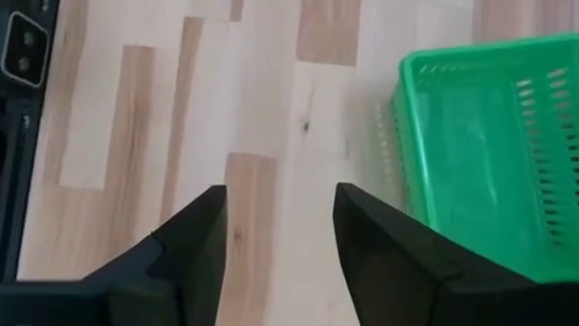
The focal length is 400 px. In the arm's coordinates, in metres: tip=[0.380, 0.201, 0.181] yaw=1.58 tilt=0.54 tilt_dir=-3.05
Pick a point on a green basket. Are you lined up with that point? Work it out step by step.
Green basket: at (514, 180)
Spot straight below the gripper: (268, 203)
Error right in the image: about 0.182 m
Error up in the image: about 0.017 m
Image right, in the arm's axes = (cos(yaw), sin(yaw)) = (cos(1.58), sin(1.58)) = (-0.009, 1.000)
Image up, in the arm's axes = (-sin(yaw), cos(yaw)) = (-1.000, -0.009)
Move = error right * image right + error up * image up = 0.182 * (-0.009, 1.000) + 0.017 * (-1.000, -0.009) = (-0.019, 0.182) m
Target = tip + move = (0.380, 0.201) + (-0.019, 0.182) = (0.361, 0.383) m
Length of the move = sqrt((-0.019)^2 + 0.182^2) = 0.183 m
Lined up (within 0.02 m)? 0.183 >= 0.02, so no
